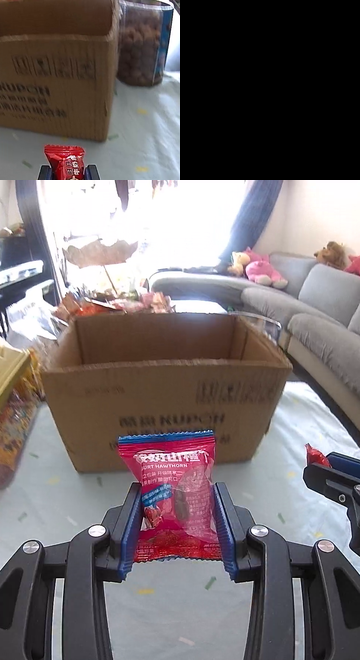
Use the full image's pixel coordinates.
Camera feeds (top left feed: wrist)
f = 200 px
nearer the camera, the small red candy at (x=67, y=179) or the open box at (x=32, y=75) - The small red candy.
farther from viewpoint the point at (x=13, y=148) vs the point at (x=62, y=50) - The point at (x=13, y=148).
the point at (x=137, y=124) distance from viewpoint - 28.3 centimetres.
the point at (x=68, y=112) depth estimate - 22.6 centimetres.
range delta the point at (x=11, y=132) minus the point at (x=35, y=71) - 8.2 centimetres.
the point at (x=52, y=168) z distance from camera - 11.4 centimetres.
